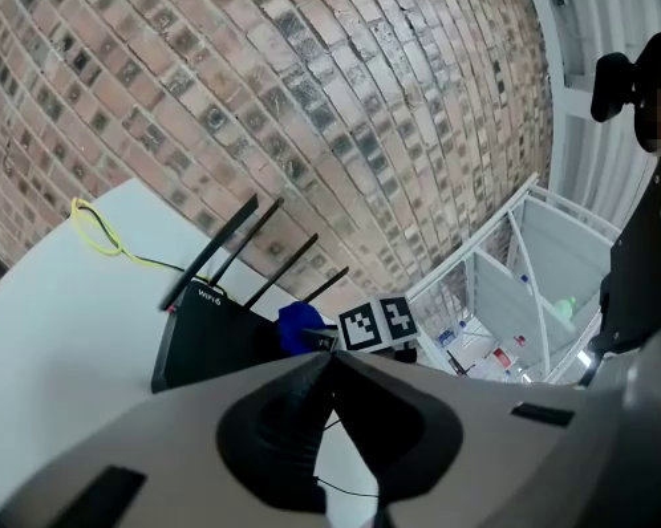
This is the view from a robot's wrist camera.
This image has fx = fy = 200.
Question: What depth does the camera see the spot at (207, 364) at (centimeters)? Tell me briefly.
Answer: The range from the camera to the spot at (207, 364) is 21.0 cm.

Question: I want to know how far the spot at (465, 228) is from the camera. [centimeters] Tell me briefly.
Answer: From the viewpoint of this photo, the spot at (465, 228) is 79.1 cm away.

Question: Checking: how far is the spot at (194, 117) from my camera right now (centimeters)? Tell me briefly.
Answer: The z-distance from the camera to the spot at (194, 117) is 29.5 cm.

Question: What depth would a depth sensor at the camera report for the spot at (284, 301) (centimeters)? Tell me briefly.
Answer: The spot at (284, 301) is at a depth of 59.2 cm.

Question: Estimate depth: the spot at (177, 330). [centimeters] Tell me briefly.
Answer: The camera is separated from the spot at (177, 330) by 20.2 cm.

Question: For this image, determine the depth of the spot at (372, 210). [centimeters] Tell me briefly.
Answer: The distance from the camera to the spot at (372, 210) is 57.2 cm.

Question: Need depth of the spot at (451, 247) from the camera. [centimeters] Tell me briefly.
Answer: The z-distance from the camera to the spot at (451, 247) is 83.0 cm.

